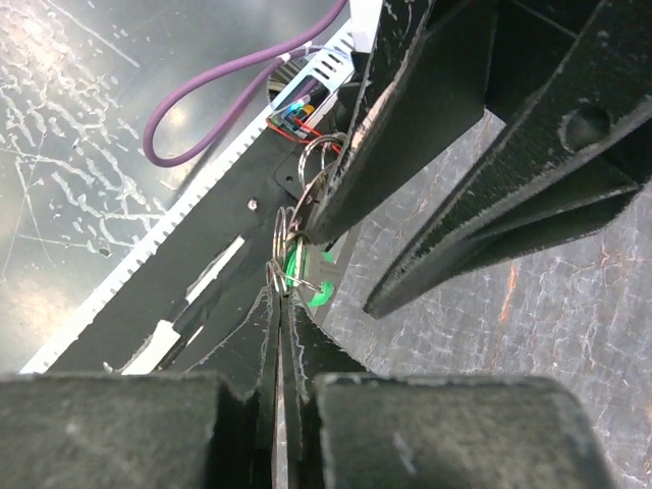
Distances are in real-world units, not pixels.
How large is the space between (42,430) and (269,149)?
389mm

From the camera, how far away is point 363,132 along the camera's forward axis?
0.131 meters

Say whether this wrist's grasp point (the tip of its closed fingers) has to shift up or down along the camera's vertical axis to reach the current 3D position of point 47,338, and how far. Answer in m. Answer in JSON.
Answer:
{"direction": "down", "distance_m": 0.059}

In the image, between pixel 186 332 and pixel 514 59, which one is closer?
pixel 514 59

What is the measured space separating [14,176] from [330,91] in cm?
29.6

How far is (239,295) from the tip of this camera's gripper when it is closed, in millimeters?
236

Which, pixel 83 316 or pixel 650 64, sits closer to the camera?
pixel 650 64

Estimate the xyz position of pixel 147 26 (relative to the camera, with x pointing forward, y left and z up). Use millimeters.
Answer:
(403, 170, 207)

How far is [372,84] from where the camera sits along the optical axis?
0.415ft

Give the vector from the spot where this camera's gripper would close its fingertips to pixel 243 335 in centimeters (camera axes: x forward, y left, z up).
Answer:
(-5.1, 0.3, -0.3)

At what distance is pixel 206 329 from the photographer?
36.5 cm

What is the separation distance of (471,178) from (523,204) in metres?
0.022

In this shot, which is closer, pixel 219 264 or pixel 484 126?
pixel 219 264

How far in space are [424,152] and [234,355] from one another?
100 mm

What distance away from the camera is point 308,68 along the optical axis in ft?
1.419

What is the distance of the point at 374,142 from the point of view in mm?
131

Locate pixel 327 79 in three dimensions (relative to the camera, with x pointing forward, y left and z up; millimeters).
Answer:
(434, -1, 162)

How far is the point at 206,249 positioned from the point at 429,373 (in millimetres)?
225

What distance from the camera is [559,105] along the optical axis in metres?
0.093

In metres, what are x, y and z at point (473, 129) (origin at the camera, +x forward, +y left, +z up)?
(0.457, -0.147, 0.115)

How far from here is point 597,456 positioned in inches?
1.25

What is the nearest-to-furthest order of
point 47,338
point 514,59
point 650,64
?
point 650,64, point 514,59, point 47,338

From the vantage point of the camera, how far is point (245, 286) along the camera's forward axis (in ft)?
1.240

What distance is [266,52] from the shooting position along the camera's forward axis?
0.416 metres

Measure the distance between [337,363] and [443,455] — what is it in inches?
2.10

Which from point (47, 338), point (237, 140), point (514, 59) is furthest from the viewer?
point (237, 140)

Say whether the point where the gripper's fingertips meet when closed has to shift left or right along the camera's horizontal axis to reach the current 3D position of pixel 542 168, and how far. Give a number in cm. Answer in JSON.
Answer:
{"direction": "right", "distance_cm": 6.2}
